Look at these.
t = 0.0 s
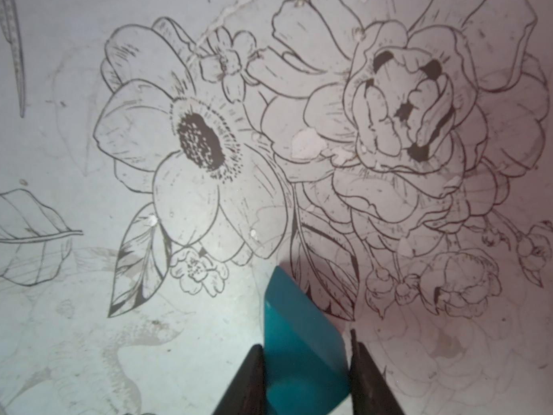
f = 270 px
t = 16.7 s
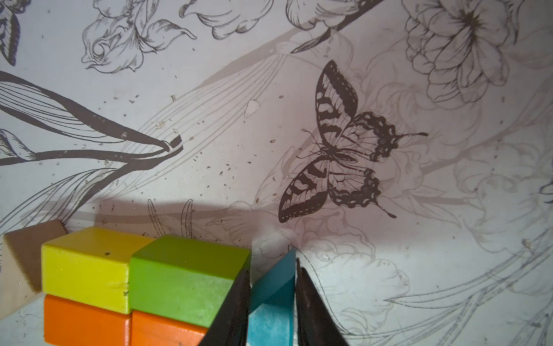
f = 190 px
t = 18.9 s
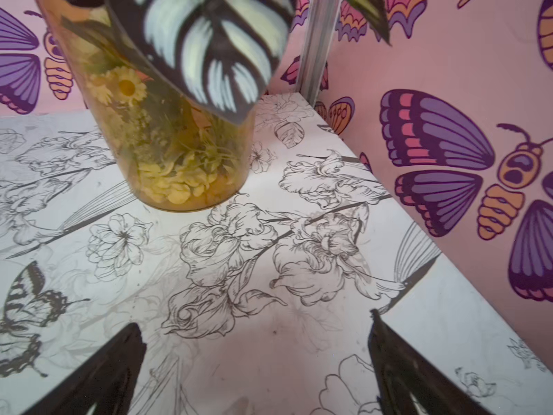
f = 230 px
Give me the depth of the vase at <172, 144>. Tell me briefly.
Roughly 183 millimeters.
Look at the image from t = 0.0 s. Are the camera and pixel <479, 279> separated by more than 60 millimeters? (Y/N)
Y.
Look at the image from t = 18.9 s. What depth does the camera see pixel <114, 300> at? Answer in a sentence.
It's roughly 170 millimeters from the lens.
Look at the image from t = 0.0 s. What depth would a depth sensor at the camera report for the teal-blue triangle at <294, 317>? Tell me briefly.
Looks like 94 millimeters.
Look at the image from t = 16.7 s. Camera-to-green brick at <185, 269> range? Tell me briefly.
Roughly 101 millimeters from the viewpoint.
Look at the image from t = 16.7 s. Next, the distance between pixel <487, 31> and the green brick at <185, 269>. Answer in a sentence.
It comes to 192 millimeters.
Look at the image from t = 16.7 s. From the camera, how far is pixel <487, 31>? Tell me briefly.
Somewhere near 99 millimeters.
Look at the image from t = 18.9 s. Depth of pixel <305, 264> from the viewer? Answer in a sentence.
It's roughly 216 millimeters from the lens.
